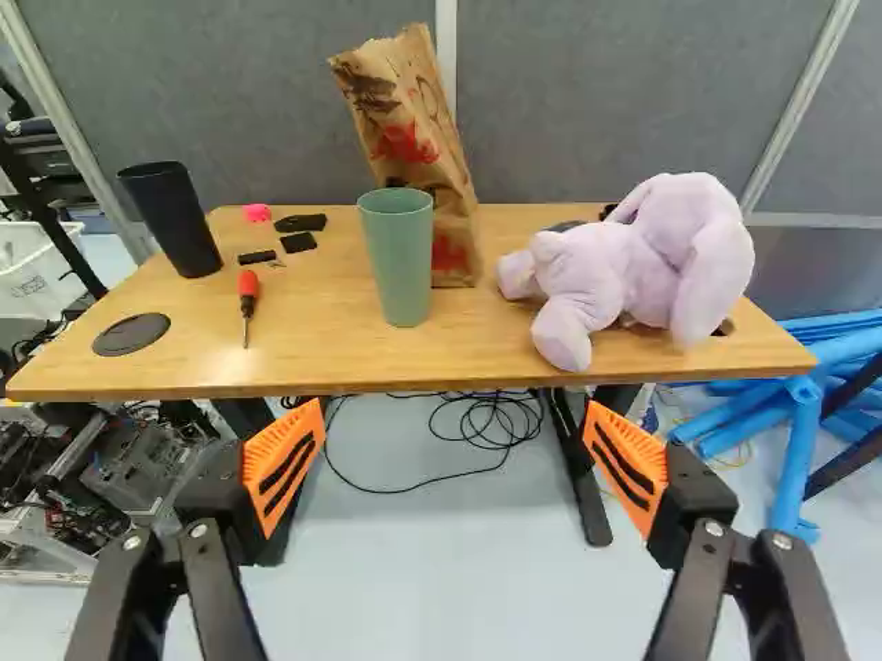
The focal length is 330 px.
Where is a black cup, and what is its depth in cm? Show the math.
Location: (174, 219)
Opposite edges: (149, 230), (199, 205)
Size in the image = sqrt((199 - 149)**2 + (230 - 205)**2) = 56 px
Actual size ~ 8.2 cm
Depth = focal length * actual size / size in the image = 330 * 8.2 / 56 = 48.3 cm
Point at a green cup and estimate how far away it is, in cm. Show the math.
Location: (397, 262)
Opposite edges: (391, 187), (421, 322)
Size in the image = sqrt((421 - 391)**2 + (322 - 187)**2) = 138 px
Actual size ~ 17.6 cm
Depth = focal length * actual size / size in the image = 330 * 17.6 / 138 = 42.1 cm
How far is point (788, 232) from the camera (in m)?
1.036
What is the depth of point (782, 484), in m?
0.937
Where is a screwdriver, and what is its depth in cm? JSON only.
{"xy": [248, 291], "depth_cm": 49.6}
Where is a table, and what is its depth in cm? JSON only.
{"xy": [484, 332], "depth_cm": 45.3}
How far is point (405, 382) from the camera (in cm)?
38.6
